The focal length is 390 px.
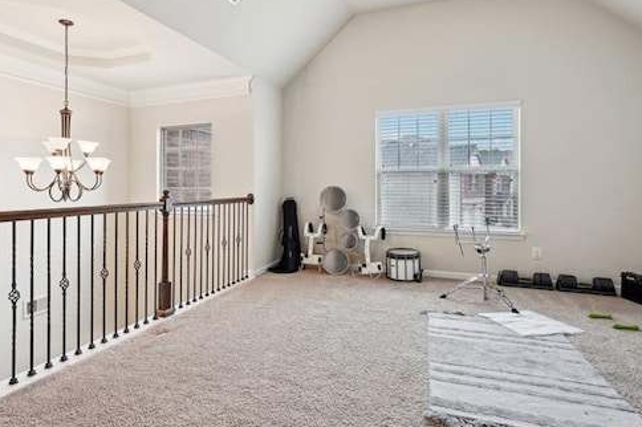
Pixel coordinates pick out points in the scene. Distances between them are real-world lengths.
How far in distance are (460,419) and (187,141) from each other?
4.39 m

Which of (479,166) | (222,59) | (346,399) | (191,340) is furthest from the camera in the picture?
(479,166)

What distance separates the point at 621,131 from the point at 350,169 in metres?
2.77

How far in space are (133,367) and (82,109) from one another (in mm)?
3645

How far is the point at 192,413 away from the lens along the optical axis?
1871 millimetres

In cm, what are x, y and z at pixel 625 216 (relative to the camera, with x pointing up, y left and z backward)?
(-2, -303, -422)

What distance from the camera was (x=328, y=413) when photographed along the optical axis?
6.36 ft

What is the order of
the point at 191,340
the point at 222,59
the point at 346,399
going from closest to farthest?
the point at 346,399
the point at 191,340
the point at 222,59

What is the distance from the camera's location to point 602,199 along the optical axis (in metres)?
4.26

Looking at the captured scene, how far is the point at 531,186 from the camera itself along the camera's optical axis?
4438 millimetres

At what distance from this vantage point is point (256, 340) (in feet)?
9.07

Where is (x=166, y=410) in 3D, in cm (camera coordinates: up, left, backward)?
(-96, 76, -188)

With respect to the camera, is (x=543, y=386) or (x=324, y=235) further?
(x=324, y=235)

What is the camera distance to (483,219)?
183 inches

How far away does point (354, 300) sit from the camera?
3.83 meters

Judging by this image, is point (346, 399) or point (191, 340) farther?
point (191, 340)

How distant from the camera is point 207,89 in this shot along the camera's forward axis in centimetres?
465

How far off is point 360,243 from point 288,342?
2422 millimetres

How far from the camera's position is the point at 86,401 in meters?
1.91

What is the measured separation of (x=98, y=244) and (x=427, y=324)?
4228 millimetres

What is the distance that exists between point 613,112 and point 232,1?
3.92 metres

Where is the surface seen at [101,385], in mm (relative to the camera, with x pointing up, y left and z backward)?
(-938, 1210, -2062)

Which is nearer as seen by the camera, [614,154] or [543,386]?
[543,386]
